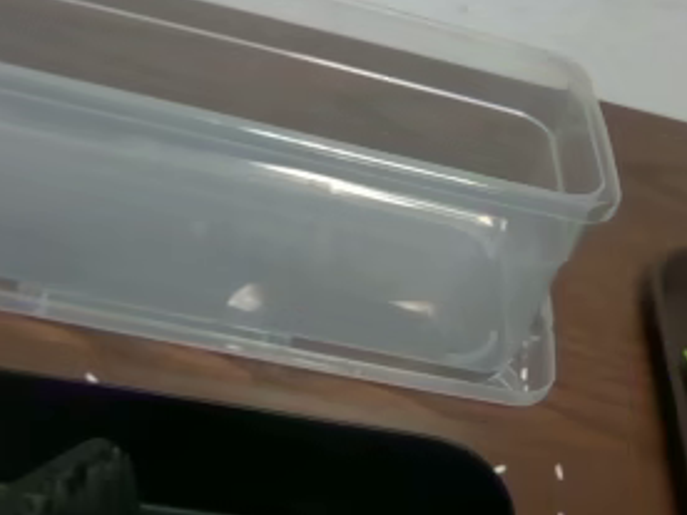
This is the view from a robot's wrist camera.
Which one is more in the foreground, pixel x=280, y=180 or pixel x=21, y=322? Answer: pixel x=280, y=180
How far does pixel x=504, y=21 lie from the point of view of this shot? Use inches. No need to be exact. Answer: 23
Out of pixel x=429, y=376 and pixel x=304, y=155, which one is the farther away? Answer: pixel x=429, y=376
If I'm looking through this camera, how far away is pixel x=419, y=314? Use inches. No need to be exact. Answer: 13
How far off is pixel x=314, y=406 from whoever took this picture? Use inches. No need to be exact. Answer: 12
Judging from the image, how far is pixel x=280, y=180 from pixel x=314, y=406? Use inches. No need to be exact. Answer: 4
